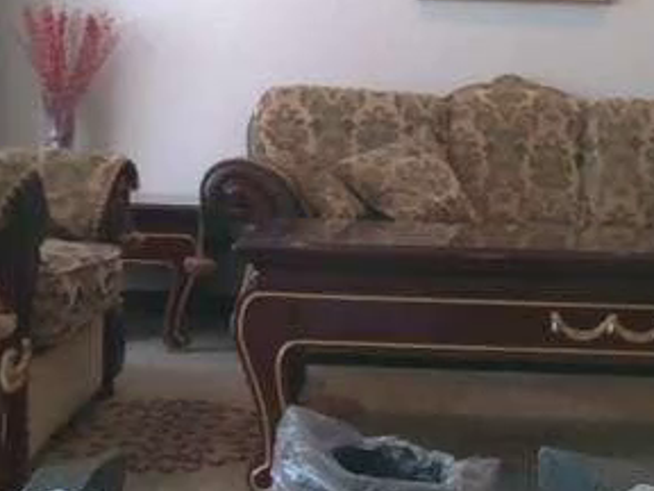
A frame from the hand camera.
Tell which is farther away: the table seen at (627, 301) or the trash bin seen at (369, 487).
The table, I'd say.

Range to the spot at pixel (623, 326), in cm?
174.9cm or so.

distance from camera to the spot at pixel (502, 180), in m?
About 3.470m from the camera.

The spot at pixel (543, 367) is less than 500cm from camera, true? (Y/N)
Y

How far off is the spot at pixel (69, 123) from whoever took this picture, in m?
The depth is 3.622m.

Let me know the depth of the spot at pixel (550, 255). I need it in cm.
Looks like 171.0cm.

